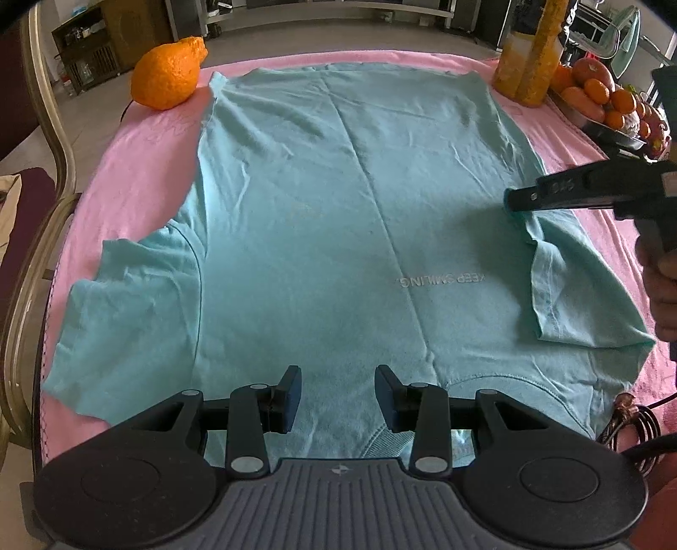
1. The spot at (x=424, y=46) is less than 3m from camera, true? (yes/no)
yes
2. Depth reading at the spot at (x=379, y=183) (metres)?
0.242
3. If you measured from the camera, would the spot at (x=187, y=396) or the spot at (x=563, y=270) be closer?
spot at (x=187, y=396)
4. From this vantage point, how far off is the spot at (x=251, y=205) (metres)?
0.230
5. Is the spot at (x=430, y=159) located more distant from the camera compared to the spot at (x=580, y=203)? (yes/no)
yes
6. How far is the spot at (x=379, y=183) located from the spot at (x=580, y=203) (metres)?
0.155
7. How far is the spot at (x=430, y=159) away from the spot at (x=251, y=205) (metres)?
0.162
